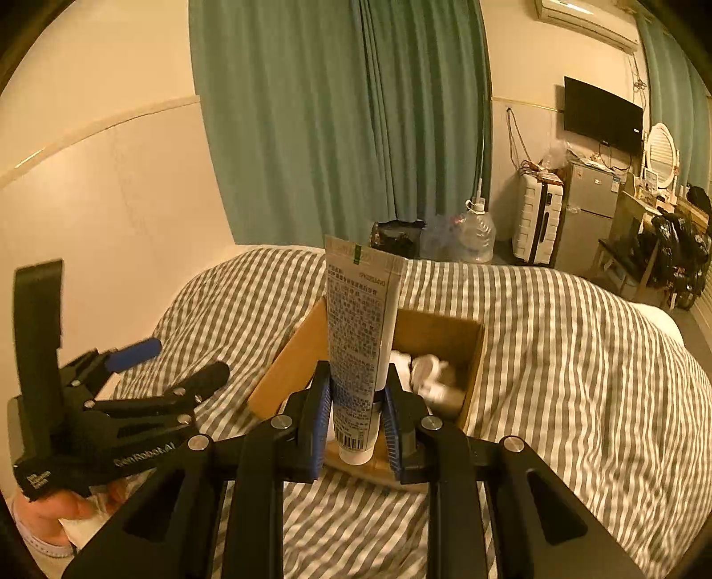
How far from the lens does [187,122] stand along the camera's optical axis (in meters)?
0.586

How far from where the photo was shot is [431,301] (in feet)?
1.431

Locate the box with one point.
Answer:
(445, 332)

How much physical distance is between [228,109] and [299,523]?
117.0cm

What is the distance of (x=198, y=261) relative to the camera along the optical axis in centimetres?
76.5

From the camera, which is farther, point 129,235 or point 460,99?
point 460,99

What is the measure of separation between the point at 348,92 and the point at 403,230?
114.9 cm

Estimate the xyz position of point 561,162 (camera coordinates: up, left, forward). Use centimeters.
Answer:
(93.0, -140.0, 129.9)

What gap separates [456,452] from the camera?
0.062 meters

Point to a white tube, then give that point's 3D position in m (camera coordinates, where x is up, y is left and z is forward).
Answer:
[361, 339], at (-0.013, -0.002, 0.093)

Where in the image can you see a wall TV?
(601, 114)

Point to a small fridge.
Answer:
(588, 205)

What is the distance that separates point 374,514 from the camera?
0.240 metres

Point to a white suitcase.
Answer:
(536, 218)

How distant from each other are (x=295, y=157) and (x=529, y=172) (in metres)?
1.476

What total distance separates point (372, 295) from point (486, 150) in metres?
2.205

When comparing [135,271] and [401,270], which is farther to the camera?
[135,271]

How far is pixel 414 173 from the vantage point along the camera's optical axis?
6.744 ft

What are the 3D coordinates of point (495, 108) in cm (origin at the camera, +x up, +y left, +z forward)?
(138.4, -101.4, 144.5)

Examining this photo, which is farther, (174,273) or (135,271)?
(174,273)

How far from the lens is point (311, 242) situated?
144.1 cm

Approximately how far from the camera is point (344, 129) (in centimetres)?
150.1
